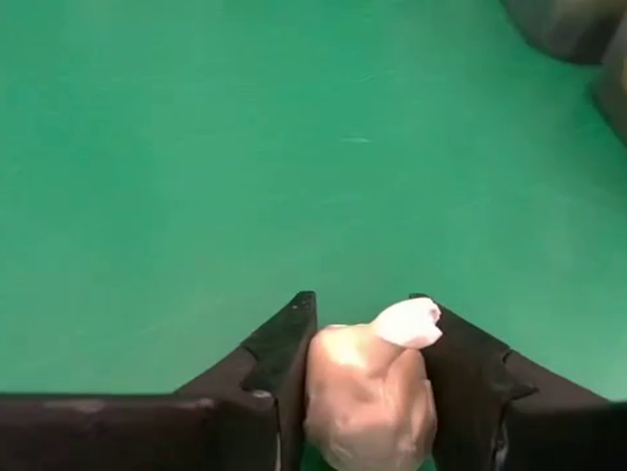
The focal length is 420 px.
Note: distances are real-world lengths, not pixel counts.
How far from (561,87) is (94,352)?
234 millimetres

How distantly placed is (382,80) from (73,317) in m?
0.159

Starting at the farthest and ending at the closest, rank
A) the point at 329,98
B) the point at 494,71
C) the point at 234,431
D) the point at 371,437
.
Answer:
1. the point at 494,71
2. the point at 329,98
3. the point at 371,437
4. the point at 234,431

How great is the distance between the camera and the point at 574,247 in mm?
140

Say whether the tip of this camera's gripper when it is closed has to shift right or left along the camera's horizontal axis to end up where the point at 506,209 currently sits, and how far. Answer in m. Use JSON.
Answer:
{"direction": "right", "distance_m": 0.056}

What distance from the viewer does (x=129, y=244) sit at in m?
0.123

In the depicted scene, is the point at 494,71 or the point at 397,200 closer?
the point at 397,200

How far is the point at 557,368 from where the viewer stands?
0.111 metres

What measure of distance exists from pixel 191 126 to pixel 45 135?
0.162ft

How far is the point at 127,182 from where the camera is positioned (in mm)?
138

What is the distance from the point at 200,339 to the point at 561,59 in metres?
0.242

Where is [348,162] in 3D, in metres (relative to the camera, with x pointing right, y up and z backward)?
(0.013, 0.027, -0.156)

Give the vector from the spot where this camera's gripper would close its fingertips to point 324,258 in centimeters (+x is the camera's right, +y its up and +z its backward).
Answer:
(-0.9, 1.3, -1.7)

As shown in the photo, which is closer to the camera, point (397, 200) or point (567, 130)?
point (397, 200)

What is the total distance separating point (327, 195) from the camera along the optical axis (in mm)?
144

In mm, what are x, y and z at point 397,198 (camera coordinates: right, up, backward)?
(29, 13, -147)

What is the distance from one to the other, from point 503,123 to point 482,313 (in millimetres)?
102

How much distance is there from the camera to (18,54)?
18.0 centimetres

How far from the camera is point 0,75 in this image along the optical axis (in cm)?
16.9

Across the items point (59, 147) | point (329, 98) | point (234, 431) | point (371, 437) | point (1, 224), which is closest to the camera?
point (234, 431)

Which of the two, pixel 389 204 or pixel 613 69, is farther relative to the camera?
pixel 613 69

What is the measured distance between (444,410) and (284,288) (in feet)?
0.174

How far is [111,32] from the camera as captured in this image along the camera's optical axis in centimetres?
19.9

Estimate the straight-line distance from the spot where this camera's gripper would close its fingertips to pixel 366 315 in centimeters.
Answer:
0.6

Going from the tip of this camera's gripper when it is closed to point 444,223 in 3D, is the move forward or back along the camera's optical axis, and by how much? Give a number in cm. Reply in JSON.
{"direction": "forward", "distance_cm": 3.2}

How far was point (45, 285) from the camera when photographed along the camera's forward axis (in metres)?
0.111

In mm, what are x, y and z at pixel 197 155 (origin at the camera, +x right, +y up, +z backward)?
(-41, 28, -150)
